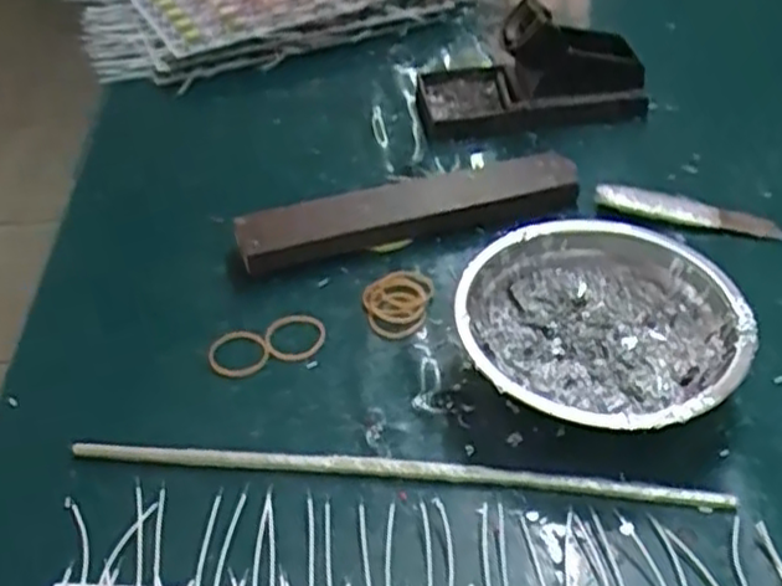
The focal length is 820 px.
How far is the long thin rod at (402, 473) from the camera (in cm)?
35.1
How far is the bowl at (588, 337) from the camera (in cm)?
38.1
